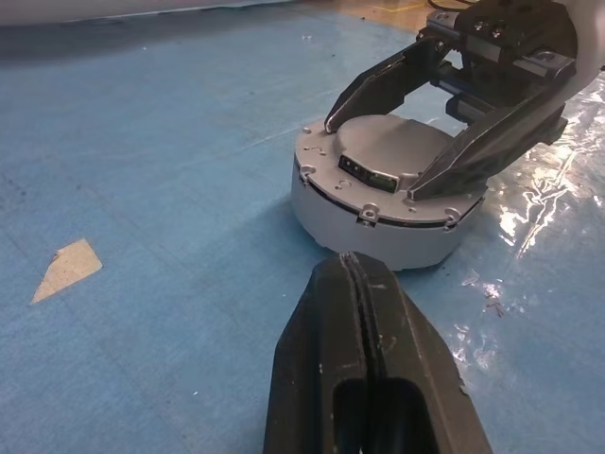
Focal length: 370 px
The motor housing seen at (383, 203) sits 15.0 centimetres from the camera.
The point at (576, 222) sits 22.4 centimetres from the camera.
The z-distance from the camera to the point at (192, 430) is 11.9 centimetres.
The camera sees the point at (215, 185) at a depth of 21.9 centimetres.
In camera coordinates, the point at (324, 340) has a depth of 6.0 centimetres.
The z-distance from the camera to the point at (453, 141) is 15.0 centimetres.
